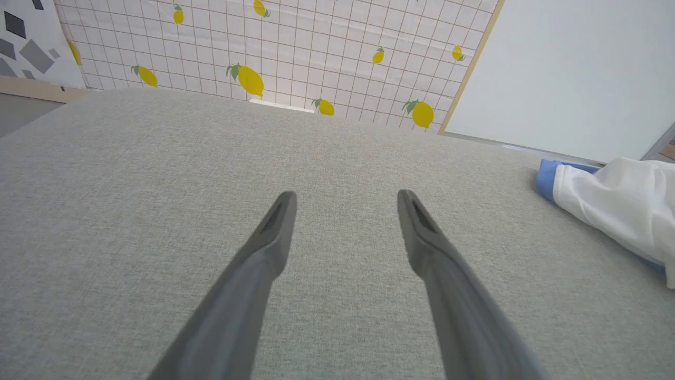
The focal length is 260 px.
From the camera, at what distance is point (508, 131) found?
43.47 inches

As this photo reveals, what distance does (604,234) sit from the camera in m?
0.260

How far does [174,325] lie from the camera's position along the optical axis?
0.447 ft

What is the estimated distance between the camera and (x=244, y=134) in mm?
289

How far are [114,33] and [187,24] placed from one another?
0.239 m

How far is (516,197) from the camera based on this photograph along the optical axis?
0.940 ft

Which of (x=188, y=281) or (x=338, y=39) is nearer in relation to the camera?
(x=188, y=281)

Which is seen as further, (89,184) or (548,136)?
(548,136)

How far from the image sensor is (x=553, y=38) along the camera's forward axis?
87.1 cm

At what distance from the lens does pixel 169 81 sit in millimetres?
831

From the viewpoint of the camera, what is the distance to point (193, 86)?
83.5cm

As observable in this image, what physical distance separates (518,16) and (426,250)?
1.112 meters

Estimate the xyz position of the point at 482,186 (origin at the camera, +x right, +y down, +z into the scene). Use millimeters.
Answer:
(166, 7, 291)

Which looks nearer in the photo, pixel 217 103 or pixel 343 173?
pixel 343 173

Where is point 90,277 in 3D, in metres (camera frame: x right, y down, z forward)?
(-0.148, 0.059, 0.147)

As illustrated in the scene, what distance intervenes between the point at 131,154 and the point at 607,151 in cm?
173.1
